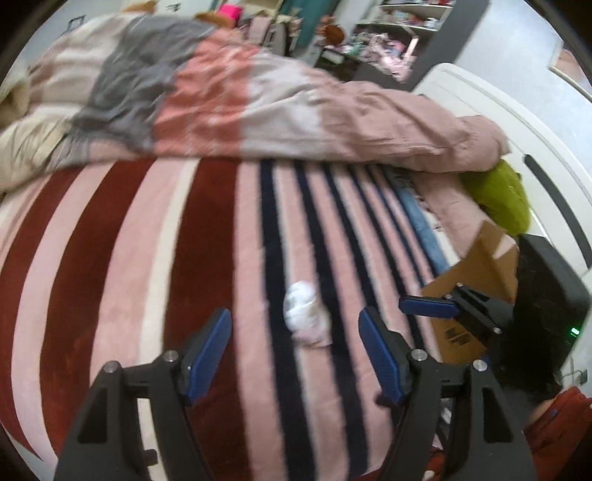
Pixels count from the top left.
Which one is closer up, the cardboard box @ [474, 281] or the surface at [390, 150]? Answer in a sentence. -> Checking the cardboard box @ [474, 281] against the surface at [390, 150], the one with less depth is the cardboard box @ [474, 281].
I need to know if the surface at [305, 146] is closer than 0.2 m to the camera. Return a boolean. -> False
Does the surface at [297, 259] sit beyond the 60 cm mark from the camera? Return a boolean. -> False
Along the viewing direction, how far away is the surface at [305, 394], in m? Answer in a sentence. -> The camera is separated from the surface at [305, 394] by 0.195 m.
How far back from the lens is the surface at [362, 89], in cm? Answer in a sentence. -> Along the camera's viewing axis, the surface at [362, 89] is 46.9 cm out.
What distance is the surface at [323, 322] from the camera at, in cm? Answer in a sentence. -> The range from the camera to the surface at [323, 322] is 24.7 cm.
